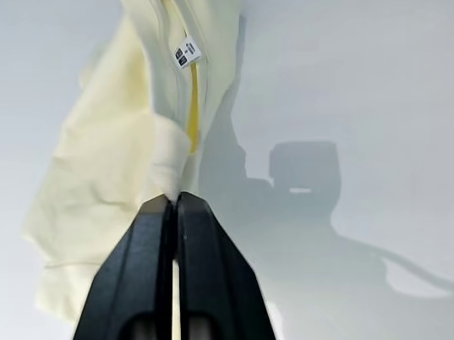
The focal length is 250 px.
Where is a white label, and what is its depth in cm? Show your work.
Pixel: (188, 52)
Endpoints: (179, 44), (191, 63)
Span in the image = √((191 − 179)² + (63 − 44)²) = 22 px
True span ≈ 1.4 cm
Distance from the camera = focal length × true span ÷ span in the image = 250 × 1.4 ÷ 22 = 15.9 cm
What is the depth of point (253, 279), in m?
0.062
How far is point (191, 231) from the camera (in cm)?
6.9
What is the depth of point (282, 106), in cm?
22.7
